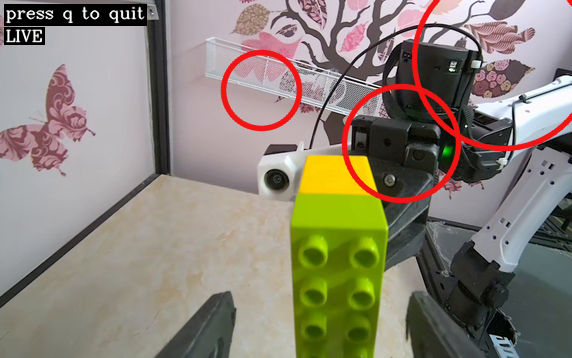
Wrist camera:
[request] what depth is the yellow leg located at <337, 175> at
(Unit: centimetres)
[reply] Around 11.7 centimeters.
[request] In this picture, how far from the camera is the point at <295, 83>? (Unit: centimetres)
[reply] Roughly 69.5 centimeters from the viewpoint.
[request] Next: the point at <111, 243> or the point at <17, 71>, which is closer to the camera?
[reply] the point at <17, 71>
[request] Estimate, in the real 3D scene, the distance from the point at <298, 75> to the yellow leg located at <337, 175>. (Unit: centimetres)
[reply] About 62.2 centimeters.
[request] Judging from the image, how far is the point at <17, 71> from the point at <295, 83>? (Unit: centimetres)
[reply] It's about 50.8 centimeters.
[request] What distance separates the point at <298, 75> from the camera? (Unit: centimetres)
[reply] About 68.4 centimeters.
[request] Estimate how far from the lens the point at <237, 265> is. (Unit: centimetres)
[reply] 57.9 centimeters.
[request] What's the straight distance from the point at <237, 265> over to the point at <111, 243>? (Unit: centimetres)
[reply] ~25.1 centimeters
